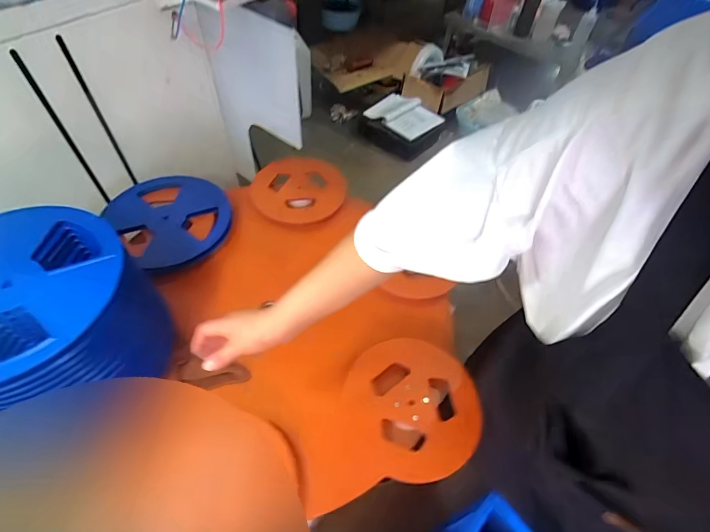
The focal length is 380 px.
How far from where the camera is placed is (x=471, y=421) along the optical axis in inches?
29.08

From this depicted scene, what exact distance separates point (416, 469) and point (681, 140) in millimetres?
667

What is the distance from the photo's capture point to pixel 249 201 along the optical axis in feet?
3.434

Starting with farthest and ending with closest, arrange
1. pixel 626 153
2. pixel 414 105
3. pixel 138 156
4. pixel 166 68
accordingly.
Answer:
pixel 414 105, pixel 138 156, pixel 166 68, pixel 626 153

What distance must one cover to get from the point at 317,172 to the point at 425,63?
127.5 centimetres

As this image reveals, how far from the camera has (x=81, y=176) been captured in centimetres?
97.5

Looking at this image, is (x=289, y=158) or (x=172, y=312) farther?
(x=289, y=158)

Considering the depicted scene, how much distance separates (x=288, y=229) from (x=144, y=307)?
39.3 cm

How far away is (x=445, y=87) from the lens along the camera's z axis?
6.994 feet

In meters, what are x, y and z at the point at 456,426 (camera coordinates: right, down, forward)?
(0.197, 0.311, 0.734)

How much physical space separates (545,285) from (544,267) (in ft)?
0.067

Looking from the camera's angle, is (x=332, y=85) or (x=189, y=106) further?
(x=332, y=85)

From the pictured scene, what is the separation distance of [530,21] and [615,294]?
2202 mm

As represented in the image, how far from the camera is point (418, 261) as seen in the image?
16.48 inches

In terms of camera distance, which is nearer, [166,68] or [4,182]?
[4,182]

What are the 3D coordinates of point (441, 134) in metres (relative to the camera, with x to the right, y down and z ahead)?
(0.468, -0.710, 2.048)

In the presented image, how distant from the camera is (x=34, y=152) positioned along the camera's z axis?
2.836ft

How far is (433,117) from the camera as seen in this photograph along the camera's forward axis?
2019 millimetres

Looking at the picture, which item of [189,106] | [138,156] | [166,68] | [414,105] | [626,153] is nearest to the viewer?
[626,153]

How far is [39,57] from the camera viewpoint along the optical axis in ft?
2.660

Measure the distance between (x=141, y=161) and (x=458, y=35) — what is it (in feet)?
7.067

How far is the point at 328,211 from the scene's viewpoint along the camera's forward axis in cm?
107.3

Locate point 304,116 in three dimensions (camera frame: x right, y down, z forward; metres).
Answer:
(-0.297, -0.887, 2.238)
